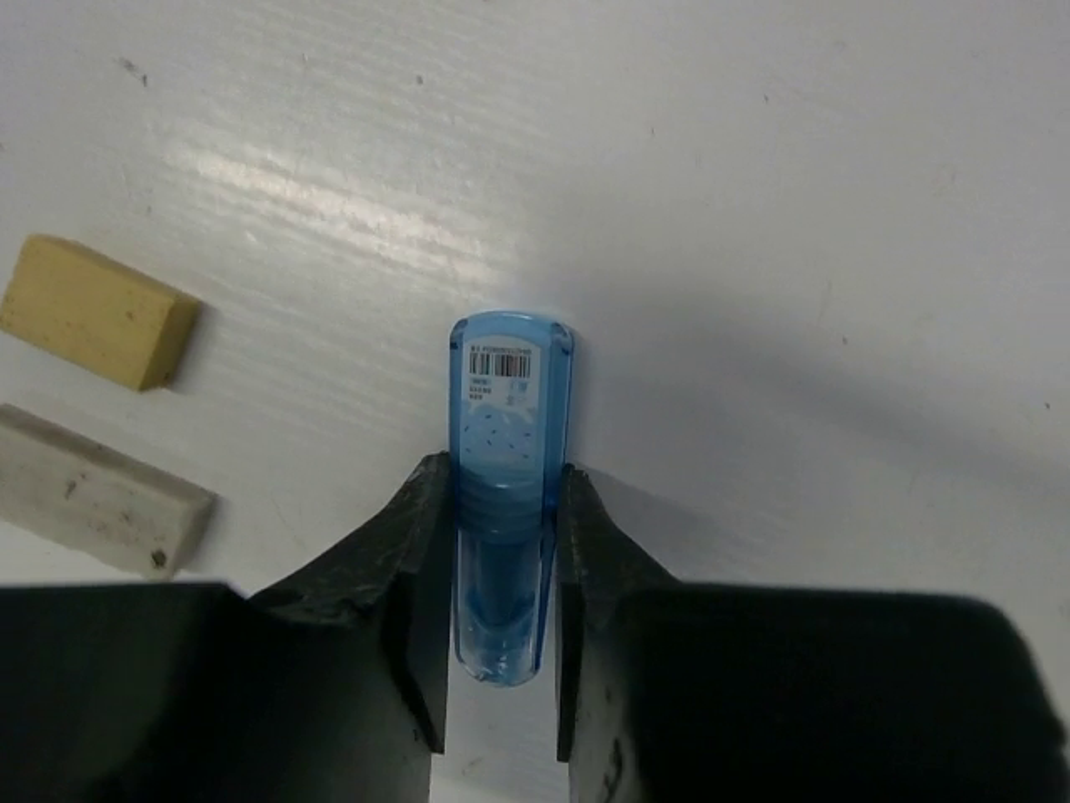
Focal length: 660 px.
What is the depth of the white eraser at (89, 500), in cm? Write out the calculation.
Physical size ~ 2.2 cm
Edge pixels: (69, 547), (111, 450)
Apparent size = sqrt((111 - 69)**2 + (547 - 450)**2) = 106 px
Depth = focal length * physical size / apparent size = 660 * 2.2 / 106 = 13.7 cm
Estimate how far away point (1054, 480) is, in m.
0.154
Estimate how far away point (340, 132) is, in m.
0.141
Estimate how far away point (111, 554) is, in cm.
14.3
